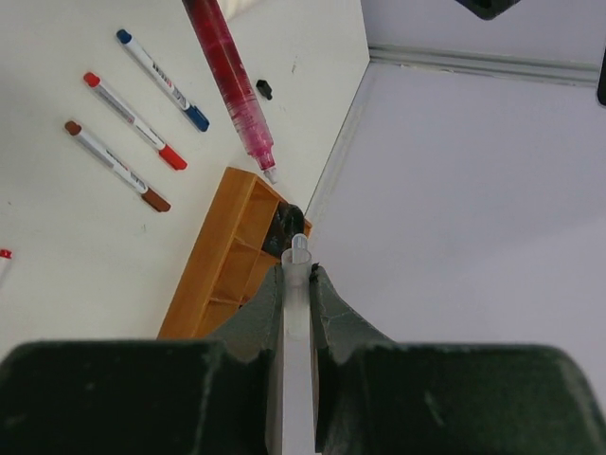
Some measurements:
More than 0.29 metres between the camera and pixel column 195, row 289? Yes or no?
Yes
